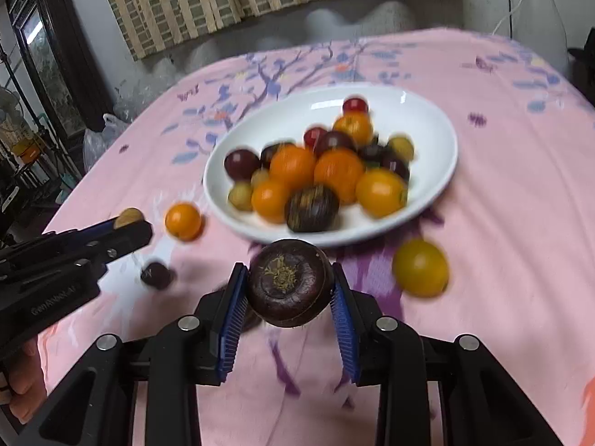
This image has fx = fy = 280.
- If a depth cutoff kept only the closer of the brownish fruit at <130, 216> and the orange fruit at <183, 221>, would the brownish fruit at <130, 216> be kept? Format: JSON
- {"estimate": "yes"}
- If the arm is centered on the brownish fruit at <130, 216> and needs to be centered on the dark purple fruit at <290, 283>, does it move left or right in the camera view? Format: JSON
- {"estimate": "right"}
- Counting sideways only, which of the dark purple fruit at <290, 283> or the orange fruit at <183, 221> sits farther from the left side of the frame? Format: JSON
- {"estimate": "the dark purple fruit"}
- Under the rule 'ignore the orange fruit at <183, 221> unless it is the farther of it and the brownish fruit at <130, 216> from the lens', is the orange fruit at <183, 221> ignored? Format: JSON
- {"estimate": "no"}
- Sweeping sideways from the photo's centre, which direction gets you to the edge without ever passing the brownish fruit at <130, 216>, left or right? Format: JSON
- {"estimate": "right"}
- If the screen darkens row by row starting at the top, which of the dark purple fruit at <290, 283> or the brownish fruit at <130, 216> goes dark first? Format: JSON
- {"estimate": "the brownish fruit"}
